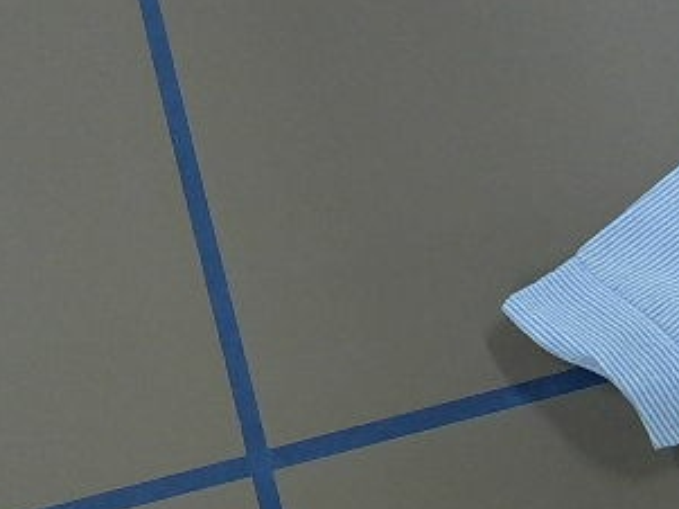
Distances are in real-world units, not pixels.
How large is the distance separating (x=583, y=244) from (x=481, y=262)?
0.156 ft

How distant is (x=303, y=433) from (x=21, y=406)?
0.133 metres

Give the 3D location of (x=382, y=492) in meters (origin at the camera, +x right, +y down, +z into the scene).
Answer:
(0.019, 0.106, 0.463)

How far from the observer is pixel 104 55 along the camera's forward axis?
0.533 metres

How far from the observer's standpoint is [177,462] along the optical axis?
1.549 ft

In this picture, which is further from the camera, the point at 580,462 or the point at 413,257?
the point at 413,257

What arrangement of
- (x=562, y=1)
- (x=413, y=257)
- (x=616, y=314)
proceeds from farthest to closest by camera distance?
1. (x=562, y=1)
2. (x=413, y=257)
3. (x=616, y=314)

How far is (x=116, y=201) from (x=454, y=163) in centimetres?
16.4

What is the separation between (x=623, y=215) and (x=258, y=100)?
0.183 m

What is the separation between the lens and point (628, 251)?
19.08 inches

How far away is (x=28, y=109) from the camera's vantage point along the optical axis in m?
0.527

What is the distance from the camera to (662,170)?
1.639 ft

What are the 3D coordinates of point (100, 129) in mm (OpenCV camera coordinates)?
(-118, -61, 522)

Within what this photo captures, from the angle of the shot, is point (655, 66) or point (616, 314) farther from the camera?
point (655, 66)

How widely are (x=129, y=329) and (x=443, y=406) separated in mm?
151

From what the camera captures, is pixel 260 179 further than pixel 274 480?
Yes

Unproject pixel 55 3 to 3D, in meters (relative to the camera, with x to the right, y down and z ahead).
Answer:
(-0.145, -0.127, 0.544)

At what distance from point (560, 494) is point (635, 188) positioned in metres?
0.148

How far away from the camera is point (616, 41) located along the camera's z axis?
0.519 m

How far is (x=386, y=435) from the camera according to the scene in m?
0.470

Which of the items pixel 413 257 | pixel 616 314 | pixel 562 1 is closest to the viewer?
pixel 616 314

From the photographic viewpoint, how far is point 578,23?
52.3 cm

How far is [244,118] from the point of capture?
0.519 m
